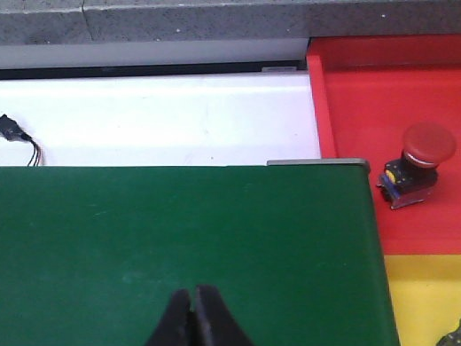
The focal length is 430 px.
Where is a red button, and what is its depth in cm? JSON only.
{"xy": [429, 144], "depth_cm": 32.7}
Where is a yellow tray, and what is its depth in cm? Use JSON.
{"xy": [433, 287], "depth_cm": 34.3}
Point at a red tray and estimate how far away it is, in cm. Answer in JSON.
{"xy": [378, 86], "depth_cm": 45.3}
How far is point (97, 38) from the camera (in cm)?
44.3
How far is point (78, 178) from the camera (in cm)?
34.7
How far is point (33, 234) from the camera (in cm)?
32.6
